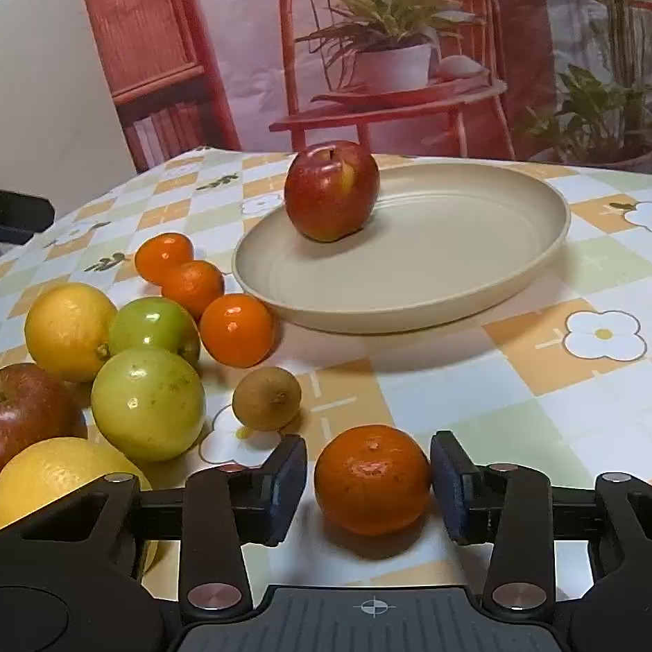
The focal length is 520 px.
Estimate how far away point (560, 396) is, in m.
0.19
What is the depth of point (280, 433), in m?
0.21
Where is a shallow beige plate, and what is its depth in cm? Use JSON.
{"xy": [451, 241], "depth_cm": 30.9}
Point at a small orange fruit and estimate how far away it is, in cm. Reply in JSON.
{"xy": [370, 472], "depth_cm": 12.7}
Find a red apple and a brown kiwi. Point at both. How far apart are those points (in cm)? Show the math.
Red apple: pixel (331, 184), depth ≈ 30.9 cm
Brown kiwi: pixel (266, 397), depth ≈ 19.7 cm
Difference across the image ≈ 11.5 cm
Depth difference = 30.9 - 19.7 = 11.2 cm
Distance = √(difference across the image² + depth difference²) = √(11.5² + 11.2²) = 16.1 cm
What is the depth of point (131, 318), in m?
0.23
